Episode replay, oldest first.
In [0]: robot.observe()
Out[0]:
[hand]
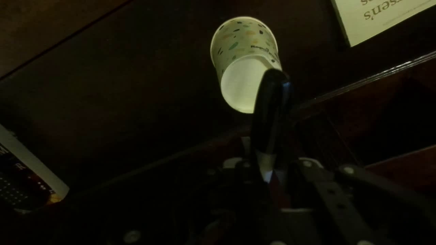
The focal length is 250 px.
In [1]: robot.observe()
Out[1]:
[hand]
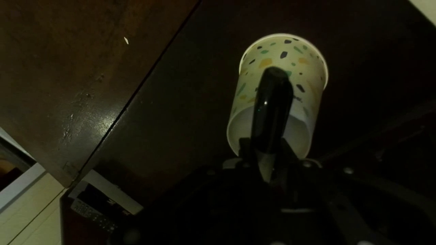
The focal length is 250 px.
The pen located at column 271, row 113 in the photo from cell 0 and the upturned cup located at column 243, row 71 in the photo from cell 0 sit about 10.8 centimeters from each other.
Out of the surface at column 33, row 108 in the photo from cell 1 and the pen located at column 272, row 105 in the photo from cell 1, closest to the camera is the pen located at column 272, row 105 in the photo from cell 1.
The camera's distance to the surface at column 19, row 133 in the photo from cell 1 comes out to 51.8 centimeters.
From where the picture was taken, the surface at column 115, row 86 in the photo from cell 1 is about 35.3 centimeters away.
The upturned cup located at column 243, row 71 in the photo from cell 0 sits 23.8 centimeters from the camera.
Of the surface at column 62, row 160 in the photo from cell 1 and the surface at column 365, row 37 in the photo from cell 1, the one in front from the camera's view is the surface at column 365, row 37 in the photo from cell 1.
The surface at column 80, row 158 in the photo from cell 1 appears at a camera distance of 48.6 centimeters.
